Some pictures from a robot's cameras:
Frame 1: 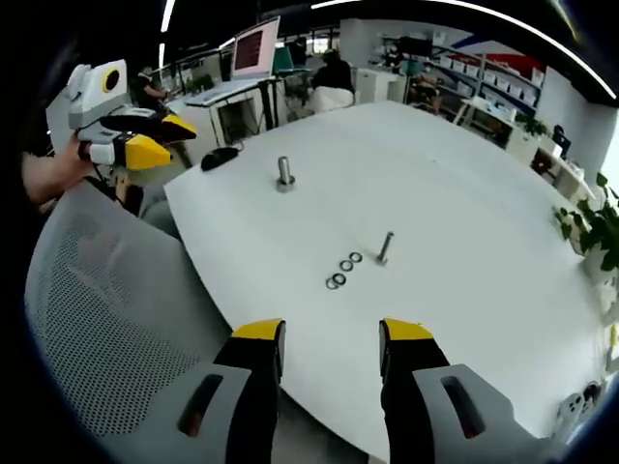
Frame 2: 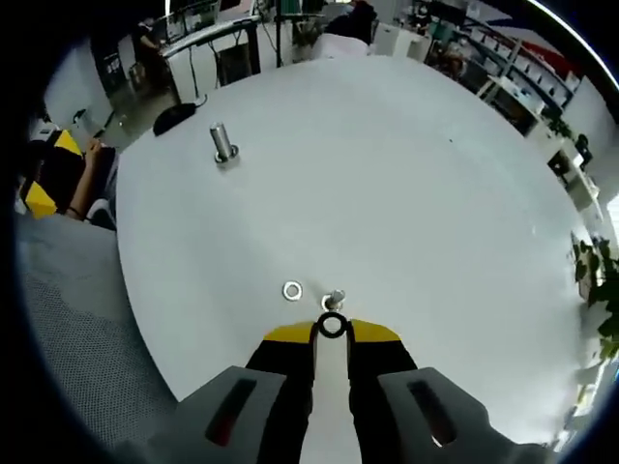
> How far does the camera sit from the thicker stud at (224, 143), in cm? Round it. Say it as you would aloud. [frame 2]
twenty-two centimetres
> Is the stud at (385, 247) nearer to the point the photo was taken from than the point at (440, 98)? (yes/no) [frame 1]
yes
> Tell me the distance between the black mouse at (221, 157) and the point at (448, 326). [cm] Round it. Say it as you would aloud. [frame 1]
sixty centimetres
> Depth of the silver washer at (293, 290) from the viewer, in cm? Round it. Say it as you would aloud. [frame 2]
nineteen centimetres
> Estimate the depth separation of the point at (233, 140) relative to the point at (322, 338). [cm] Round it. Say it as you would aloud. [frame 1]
one hundred seventy-nine centimetres
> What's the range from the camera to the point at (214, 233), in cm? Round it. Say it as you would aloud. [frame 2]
twenty-one centimetres
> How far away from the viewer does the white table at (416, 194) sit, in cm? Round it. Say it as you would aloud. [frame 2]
twenty-five centimetres
